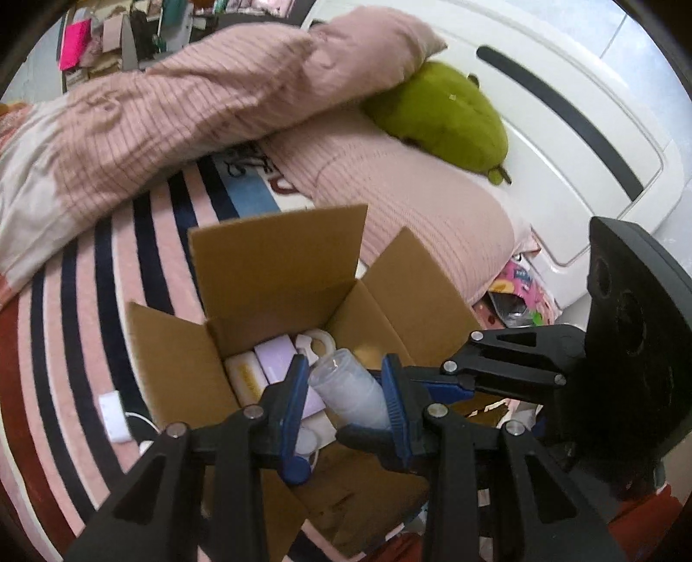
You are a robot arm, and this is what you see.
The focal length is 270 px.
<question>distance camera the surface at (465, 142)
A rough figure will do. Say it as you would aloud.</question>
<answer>Forty-three centimetres</answer>
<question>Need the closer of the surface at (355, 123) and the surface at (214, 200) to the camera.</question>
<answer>The surface at (214, 200)</answer>
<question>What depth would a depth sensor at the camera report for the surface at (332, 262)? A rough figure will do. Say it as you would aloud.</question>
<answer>Twenty-one centimetres</answer>
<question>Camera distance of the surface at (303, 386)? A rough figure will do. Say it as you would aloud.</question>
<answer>Ten centimetres</answer>
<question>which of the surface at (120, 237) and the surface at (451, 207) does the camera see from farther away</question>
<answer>The surface at (451, 207)</answer>
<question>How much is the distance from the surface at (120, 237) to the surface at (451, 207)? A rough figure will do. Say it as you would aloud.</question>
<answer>Fifty-one centimetres</answer>
